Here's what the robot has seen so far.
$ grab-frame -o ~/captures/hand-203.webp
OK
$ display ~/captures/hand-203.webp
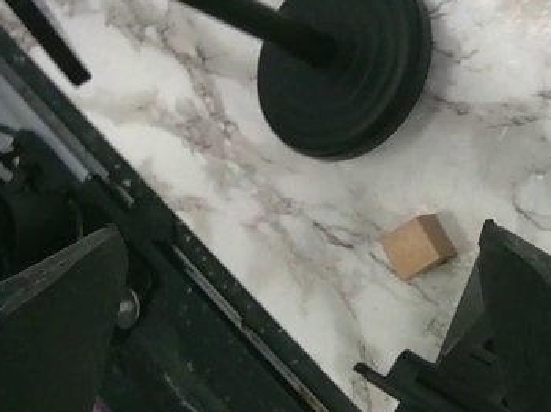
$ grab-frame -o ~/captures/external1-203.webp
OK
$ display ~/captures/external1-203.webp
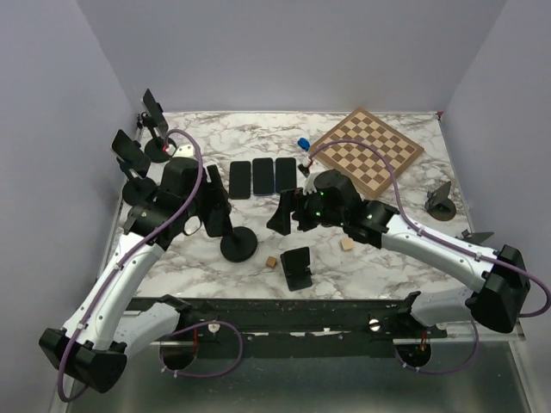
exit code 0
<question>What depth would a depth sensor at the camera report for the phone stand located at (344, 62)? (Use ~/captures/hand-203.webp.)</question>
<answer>338 mm</answer>
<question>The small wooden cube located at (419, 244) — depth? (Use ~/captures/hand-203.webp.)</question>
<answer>308 mm</answer>
